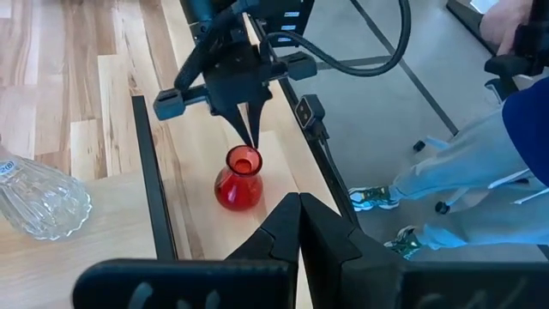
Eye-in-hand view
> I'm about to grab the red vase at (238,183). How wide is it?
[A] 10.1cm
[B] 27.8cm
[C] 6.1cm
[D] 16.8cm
C
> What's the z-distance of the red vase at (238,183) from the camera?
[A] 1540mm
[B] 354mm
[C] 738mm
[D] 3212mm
B
